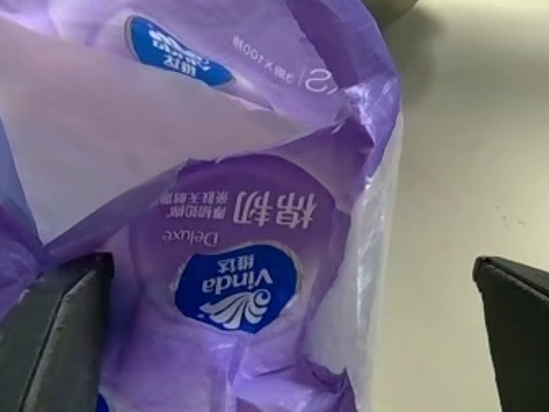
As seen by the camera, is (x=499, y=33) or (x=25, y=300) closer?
(x=25, y=300)

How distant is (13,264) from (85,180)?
1.9 centimetres

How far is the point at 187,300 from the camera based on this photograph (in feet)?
0.362

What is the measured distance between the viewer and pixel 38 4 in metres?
0.109

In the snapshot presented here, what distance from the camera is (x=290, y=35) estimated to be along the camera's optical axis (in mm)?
110

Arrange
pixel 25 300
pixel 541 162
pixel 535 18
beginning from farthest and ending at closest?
1. pixel 535 18
2. pixel 541 162
3. pixel 25 300

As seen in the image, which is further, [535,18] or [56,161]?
[535,18]

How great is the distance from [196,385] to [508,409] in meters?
0.050

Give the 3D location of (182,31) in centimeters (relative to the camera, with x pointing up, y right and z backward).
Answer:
(2.9, -1.6, -11.0)

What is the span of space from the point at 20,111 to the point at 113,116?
0.016 m

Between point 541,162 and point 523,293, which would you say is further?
point 541,162

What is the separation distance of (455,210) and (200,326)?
4.59 inches

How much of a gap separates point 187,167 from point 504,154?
15.6 cm

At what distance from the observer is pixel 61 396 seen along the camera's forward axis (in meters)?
0.077

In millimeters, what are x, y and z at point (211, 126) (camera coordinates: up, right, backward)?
(13, -10, -106)

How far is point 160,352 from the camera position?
0.109m

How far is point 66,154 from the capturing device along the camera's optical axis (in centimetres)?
10.7

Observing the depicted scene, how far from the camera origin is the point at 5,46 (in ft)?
0.350

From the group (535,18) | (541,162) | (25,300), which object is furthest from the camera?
(535,18)

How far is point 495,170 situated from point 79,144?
15.7cm

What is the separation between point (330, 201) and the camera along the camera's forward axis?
0.360 ft

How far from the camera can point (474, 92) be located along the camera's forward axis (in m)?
0.264

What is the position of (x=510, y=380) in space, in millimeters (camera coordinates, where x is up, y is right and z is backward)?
(-27, 37, -100)
